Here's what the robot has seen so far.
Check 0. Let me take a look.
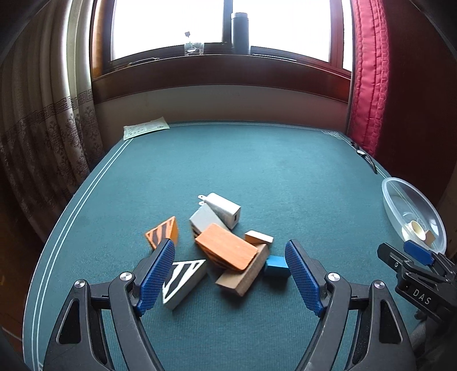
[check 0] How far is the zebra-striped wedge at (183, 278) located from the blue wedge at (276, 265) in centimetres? Approx. 8.7 cm.
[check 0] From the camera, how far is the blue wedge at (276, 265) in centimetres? Approx. 15.3 cm.
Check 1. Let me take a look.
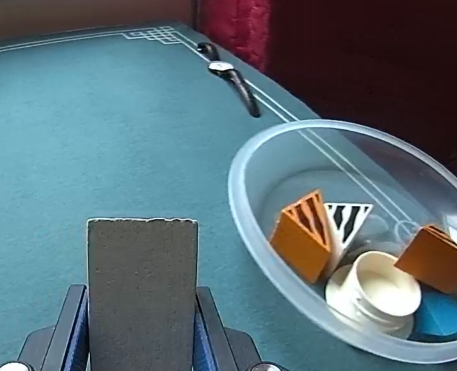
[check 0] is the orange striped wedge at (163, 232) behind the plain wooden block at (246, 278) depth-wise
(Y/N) Y.
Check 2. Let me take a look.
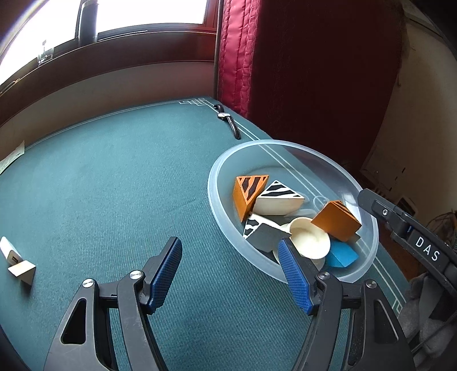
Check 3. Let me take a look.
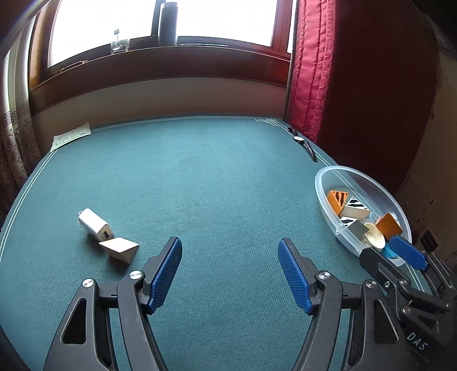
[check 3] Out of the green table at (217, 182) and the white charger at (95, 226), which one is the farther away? The green table.
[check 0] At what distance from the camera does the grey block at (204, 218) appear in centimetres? Approx. 18.7 cm.
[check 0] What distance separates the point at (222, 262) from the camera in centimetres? Approx. 16.3 cm.
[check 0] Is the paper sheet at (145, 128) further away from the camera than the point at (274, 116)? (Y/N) N.
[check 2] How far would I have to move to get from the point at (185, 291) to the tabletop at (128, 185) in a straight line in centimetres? Approx. 15.2 cm.
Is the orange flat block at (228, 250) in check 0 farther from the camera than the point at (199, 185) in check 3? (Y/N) N.
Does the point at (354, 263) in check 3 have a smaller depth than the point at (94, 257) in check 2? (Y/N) N.
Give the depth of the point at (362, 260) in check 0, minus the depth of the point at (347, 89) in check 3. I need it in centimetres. -17.6 cm.
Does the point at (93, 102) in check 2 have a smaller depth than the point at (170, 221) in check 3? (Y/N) N.
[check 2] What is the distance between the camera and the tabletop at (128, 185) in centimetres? Approx. 20.4 cm.
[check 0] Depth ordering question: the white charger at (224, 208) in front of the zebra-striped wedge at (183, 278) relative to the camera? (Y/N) N.
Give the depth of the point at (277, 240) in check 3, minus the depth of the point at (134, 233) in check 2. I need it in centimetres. 4.3 cm.
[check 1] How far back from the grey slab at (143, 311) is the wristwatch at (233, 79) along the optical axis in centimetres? Approx. 32.6 cm.
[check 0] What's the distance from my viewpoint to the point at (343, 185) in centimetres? Approx. 29.8 cm.
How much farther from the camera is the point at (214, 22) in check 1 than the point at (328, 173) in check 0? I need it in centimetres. 22.1 cm.
